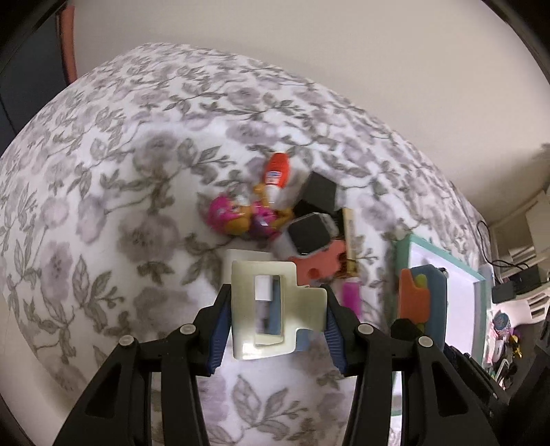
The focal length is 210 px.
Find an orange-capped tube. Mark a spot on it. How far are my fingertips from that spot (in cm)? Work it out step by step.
Where the fingertips would meet: pixel (273, 290), depth ≈ 13.1 cm
Orange-capped tube: pixel (277, 169), depth ≈ 23.1 cm
Forward = object depth − fingertip depth = 23.1 − 13.1 = 10.0 cm
Right of the fingertips ≈ 0.4 cm
Down from the fingertips ≈ -11.0 cm
Straight-line distance = √(forward² + right² + down²) = √(10.0² + 0.4² + (-11.0)²) = 14.9 cm
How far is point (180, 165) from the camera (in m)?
0.223
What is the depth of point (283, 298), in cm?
10.4
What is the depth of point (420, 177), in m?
0.353
